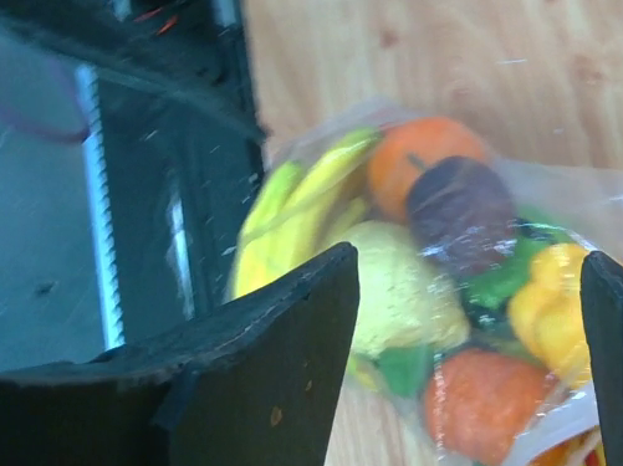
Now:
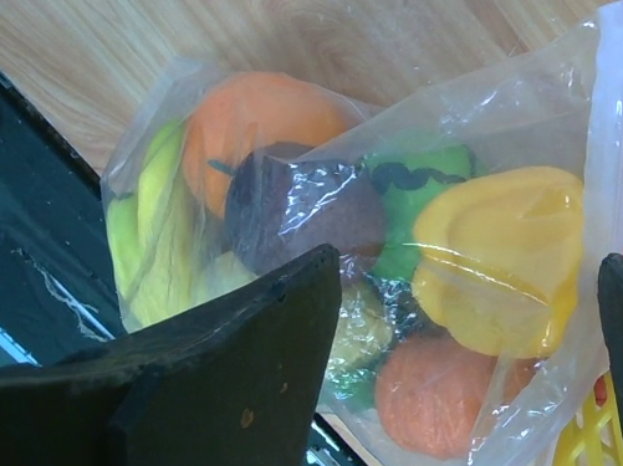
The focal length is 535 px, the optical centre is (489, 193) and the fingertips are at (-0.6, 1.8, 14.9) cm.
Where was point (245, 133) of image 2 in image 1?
[447, 146]
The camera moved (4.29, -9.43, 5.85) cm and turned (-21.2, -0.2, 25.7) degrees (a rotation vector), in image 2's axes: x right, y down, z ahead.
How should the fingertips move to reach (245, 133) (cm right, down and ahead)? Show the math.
Match in image 1: (447, 146)
Lens distortion: small
Corrected for the turn = (447, 146) rotated by (21.2, 0.2, -25.7) degrees = (380, -37)
Shift in y = -37 - 133 = -170 px
Pixels from centre = -37 - 193 = -230 px
Depth = (focal length × move down - pixels from centre × move ahead) / shift = (535 × (-9.43) - (-230) × 5.85) / (-170) = (-5045.05 - (-1345.5)) / (-170) = -3699.55 / (-170) = 21.8 cm
Right of the camera = (x - centre x) × depth / focal length = (245 - 489) × 21.8 / 535 = -9.9 cm
Down from the camera = (y - centre y) × depth / focal length = (133 - 193) × 21.8 / 535 = -2.4 cm
From the fingertips = (right, down, depth) - fingertips = (-9.9, -2.4, 21.8) - (-0.6, 1.8, 14.9) = (-9.3, -4.2, 6.9) cm
Would closing now pinch that exact spot? no
